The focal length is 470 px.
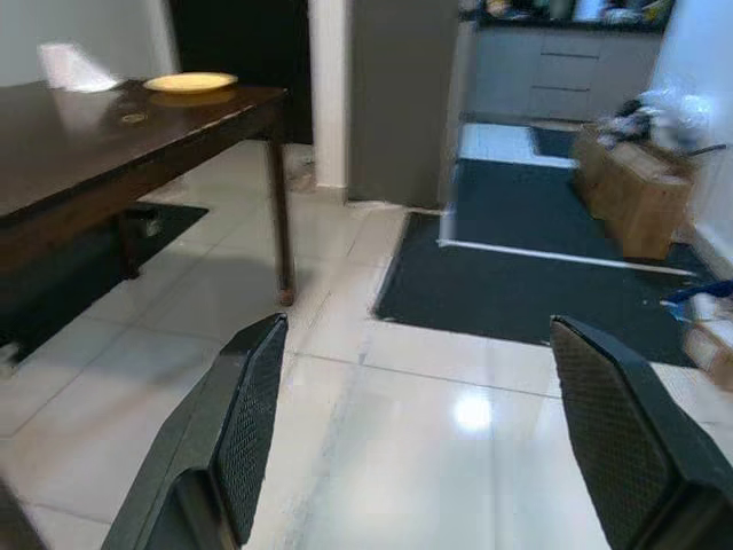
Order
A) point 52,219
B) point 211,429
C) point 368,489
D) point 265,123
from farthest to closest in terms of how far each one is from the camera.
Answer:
point 265,123 → point 368,489 → point 52,219 → point 211,429

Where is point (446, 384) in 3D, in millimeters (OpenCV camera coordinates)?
(198, 288, 1160)

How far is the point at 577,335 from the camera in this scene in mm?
98

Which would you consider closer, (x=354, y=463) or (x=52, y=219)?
(x=52, y=219)

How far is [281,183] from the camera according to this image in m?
1.258

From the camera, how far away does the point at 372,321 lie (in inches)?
54.35

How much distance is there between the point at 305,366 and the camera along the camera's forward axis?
3.963 ft

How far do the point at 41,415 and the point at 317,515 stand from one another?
697 millimetres

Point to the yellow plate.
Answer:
(189,80)

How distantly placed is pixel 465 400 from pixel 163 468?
3.672 ft

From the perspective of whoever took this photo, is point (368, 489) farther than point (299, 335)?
No

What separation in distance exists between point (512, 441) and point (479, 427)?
75 millimetres

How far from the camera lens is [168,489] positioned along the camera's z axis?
6.4 centimetres

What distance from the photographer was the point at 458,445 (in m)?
1.001

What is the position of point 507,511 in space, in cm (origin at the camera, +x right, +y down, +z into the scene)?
(26.6, 45.7, 87.4)

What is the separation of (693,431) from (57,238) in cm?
69.8

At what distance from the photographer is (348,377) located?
117.3cm

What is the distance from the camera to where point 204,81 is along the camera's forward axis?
3.848 feet
